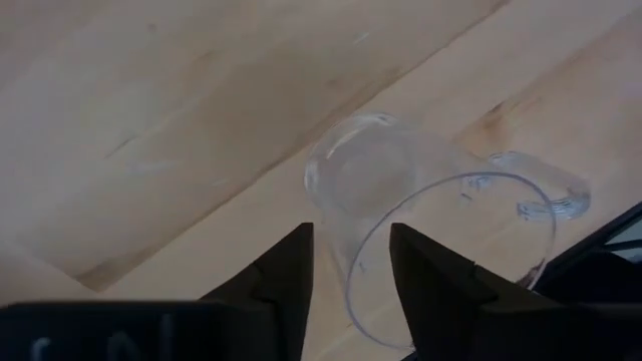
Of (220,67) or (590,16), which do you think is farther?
(590,16)

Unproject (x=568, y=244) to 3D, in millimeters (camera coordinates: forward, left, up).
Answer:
(261, -199, -49)

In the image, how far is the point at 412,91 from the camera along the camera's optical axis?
174 millimetres

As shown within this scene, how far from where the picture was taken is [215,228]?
18.5 centimetres

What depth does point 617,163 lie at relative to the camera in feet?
0.77

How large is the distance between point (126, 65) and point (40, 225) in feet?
0.31

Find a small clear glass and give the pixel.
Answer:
(366, 175)

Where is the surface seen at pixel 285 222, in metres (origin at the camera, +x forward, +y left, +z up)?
(0.194, 0.022, -0.023)

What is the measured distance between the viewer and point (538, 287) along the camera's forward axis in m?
0.27

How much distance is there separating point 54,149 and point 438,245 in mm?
169

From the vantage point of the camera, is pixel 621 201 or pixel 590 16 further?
pixel 621 201

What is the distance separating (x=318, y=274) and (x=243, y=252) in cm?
5.4

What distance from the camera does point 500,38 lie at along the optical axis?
0.562ft

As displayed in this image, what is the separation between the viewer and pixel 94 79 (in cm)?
13.9

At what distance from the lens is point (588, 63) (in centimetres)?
19.0

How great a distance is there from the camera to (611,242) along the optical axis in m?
0.26

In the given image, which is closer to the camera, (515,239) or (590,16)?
(590,16)

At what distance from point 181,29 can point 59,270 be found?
5.70 inches
